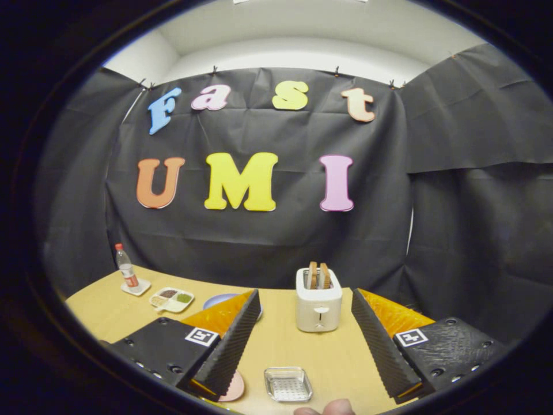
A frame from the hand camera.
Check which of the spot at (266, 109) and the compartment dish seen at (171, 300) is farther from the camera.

I think the spot at (266, 109).

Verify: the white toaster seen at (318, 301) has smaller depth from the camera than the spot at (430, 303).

yes

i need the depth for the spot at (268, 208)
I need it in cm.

The camera is 86.7 centimeters from the spot at (268, 208).

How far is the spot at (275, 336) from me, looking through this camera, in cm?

Roughly 40.0 centimeters from the viewpoint.

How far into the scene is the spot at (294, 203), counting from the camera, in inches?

It's 34.0 inches away.

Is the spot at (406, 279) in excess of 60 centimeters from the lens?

yes

